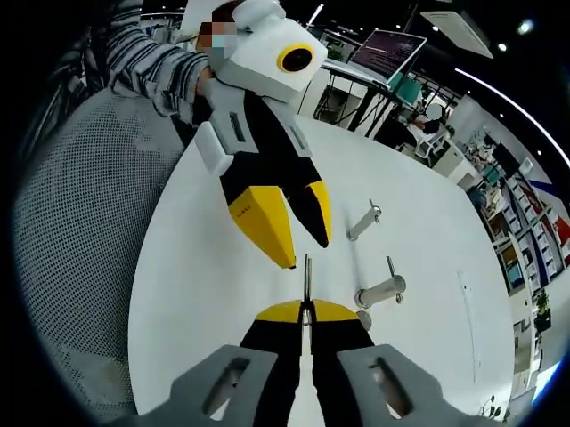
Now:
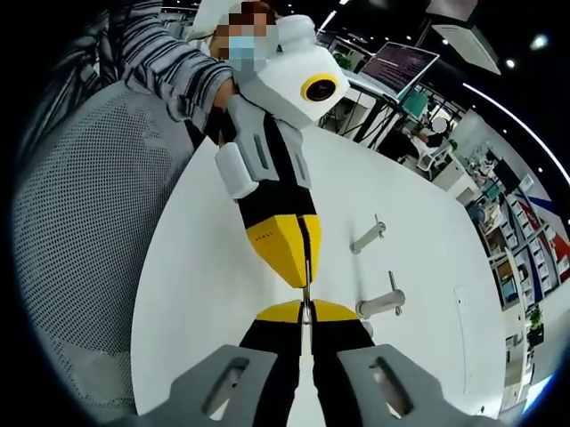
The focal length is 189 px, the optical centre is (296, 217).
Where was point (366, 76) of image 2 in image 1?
[356, 64]
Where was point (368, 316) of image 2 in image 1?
[368, 305]
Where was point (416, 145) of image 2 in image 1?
[413, 132]
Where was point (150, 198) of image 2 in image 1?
[143, 199]
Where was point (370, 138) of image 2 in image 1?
[366, 127]
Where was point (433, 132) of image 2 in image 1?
[428, 118]
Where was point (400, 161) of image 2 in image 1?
[398, 149]
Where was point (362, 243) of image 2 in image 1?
[359, 229]
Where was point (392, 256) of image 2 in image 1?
[390, 242]
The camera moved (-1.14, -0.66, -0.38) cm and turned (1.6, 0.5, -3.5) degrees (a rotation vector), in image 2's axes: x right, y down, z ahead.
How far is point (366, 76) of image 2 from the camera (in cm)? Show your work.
In image 1: (356, 64)
Lens distortion: too large to triangulate
Depth by eye ≈ 55.8 cm
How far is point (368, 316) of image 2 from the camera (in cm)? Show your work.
In image 1: (368, 305)
Lens distortion: too large to triangulate
Depth by eye ≈ 19.3 cm
